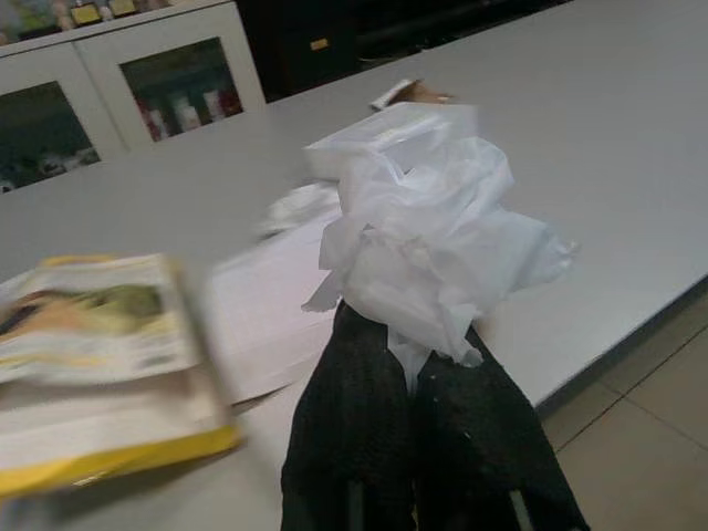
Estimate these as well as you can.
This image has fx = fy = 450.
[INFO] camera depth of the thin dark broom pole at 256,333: no thin dark broom pole in view
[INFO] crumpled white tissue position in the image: 426,249
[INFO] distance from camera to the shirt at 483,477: no shirt in this image
